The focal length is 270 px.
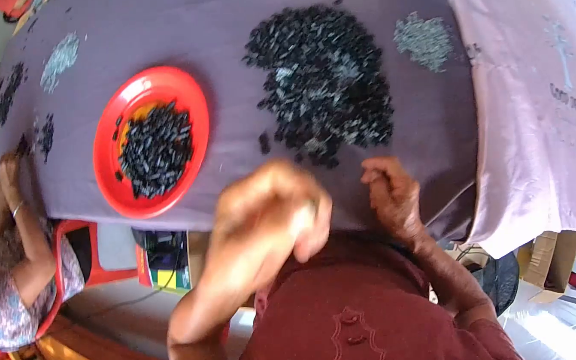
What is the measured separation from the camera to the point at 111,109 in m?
0.418

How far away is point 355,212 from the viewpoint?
386 mm

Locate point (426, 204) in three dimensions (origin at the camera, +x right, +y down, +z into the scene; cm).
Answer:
(22.1, 3.7, 38.0)

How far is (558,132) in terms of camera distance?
34.9 cm

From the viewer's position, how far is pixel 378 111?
37.4 centimetres

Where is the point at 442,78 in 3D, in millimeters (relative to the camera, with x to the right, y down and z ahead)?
(270, -191, 391)

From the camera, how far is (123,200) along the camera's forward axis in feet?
1.351

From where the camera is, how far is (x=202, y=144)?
0.389 m

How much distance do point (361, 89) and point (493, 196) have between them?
29.7 cm

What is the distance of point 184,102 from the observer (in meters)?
0.416

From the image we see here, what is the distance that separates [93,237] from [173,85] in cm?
67.7

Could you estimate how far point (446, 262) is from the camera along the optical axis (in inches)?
12.52

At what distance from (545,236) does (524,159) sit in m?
0.630

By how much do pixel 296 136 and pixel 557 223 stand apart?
0.590 meters

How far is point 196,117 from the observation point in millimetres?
407

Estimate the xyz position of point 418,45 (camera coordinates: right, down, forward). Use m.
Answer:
(0.224, -0.249, 0.388)
